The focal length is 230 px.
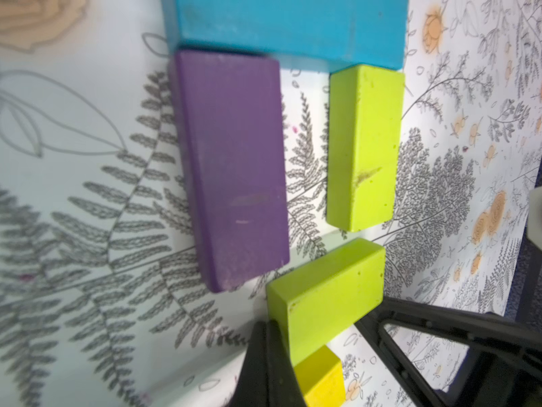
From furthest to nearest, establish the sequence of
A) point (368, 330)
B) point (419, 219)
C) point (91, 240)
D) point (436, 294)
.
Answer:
point (436, 294), point (419, 219), point (368, 330), point (91, 240)

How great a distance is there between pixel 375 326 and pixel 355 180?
81mm

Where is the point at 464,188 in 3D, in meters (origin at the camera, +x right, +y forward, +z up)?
(0.156, 0.190, 0.012)

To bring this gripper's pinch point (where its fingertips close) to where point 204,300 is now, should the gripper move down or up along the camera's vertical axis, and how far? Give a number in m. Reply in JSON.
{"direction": "up", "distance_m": 0.018}

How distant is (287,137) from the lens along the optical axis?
0.088m

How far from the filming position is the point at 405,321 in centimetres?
12.2

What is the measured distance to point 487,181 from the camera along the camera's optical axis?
0.216m

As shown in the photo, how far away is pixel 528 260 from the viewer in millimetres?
392

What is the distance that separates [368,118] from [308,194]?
0.035 m

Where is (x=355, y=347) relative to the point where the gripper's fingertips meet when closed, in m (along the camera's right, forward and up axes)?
(0.056, 0.048, -0.033)

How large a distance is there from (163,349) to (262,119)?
0.077 metres

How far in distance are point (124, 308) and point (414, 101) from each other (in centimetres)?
16.2

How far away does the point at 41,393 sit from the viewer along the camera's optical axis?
59 millimetres

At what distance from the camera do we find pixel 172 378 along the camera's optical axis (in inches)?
3.12

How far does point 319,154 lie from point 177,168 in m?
0.058

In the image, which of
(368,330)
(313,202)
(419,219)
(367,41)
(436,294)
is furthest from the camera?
(436,294)

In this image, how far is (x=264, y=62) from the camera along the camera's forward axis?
0.061 metres

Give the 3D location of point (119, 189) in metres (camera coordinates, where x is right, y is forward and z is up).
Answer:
(-0.041, 0.061, 0.004)

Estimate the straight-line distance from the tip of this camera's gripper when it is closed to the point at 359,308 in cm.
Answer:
4.7

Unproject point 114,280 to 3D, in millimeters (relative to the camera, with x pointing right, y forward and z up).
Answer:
(-45, 64, -21)

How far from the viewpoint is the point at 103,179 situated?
5.8 cm

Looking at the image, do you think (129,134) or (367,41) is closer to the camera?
(129,134)

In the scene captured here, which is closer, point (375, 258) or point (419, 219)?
point (375, 258)

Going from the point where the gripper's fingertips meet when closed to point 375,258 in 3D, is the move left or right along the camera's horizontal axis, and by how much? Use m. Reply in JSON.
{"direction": "right", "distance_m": 0.053}

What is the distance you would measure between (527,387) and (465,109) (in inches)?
5.98

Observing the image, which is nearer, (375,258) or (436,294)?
(375,258)

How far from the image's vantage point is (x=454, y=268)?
0.695ft
